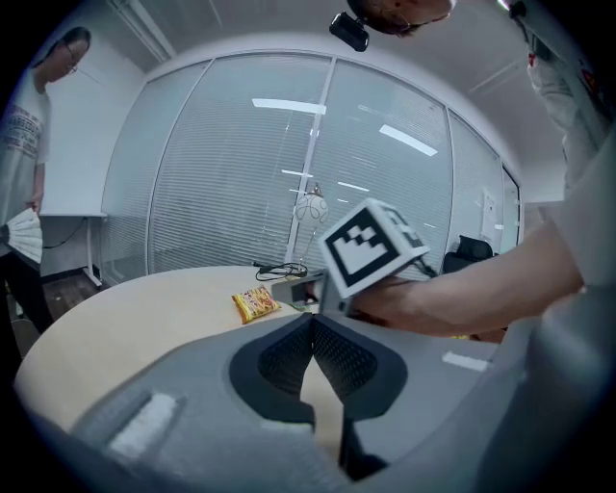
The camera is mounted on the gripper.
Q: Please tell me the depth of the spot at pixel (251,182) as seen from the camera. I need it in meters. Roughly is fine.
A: Maybe 0.76 meters.
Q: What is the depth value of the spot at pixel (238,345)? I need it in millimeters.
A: It's roughly 61 millimeters from the lens.
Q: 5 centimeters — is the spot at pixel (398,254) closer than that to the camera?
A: No.
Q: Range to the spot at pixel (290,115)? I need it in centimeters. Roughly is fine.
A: The camera is 73 centimeters from the spot at pixel (290,115).
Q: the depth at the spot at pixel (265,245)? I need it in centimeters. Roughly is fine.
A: 79 centimeters or so.
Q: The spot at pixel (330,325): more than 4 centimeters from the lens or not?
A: Yes.
